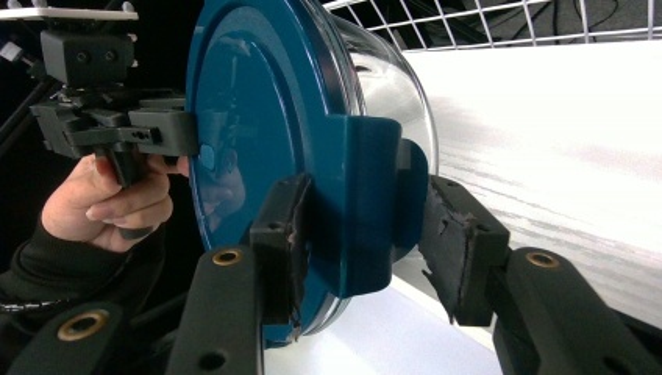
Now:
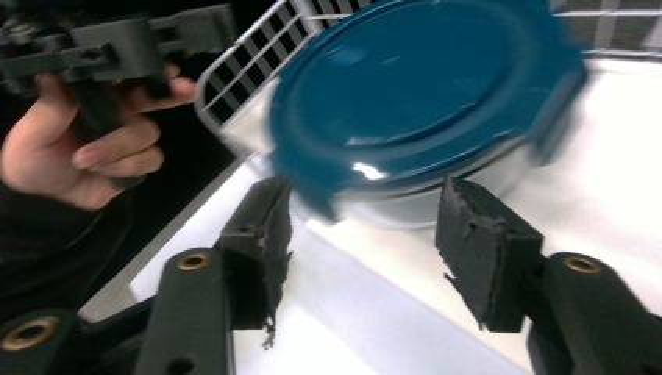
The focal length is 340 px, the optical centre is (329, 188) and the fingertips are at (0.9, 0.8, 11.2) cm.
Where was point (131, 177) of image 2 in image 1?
[137, 229]
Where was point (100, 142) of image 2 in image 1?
[114, 199]
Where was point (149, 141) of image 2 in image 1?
[154, 199]
